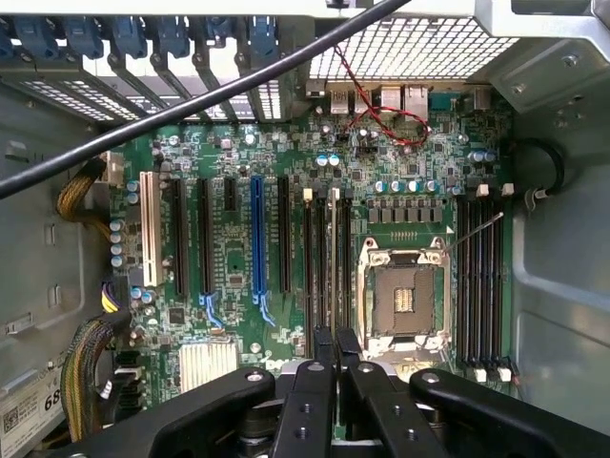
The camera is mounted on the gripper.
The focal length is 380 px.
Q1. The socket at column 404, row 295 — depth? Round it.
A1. 30 cm

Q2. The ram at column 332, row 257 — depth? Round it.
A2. 30 cm

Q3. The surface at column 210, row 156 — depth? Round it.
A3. 29 cm

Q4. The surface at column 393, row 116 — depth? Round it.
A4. 29 cm

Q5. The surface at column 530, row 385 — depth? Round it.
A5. 29 cm

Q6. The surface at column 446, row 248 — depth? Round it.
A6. 30 cm

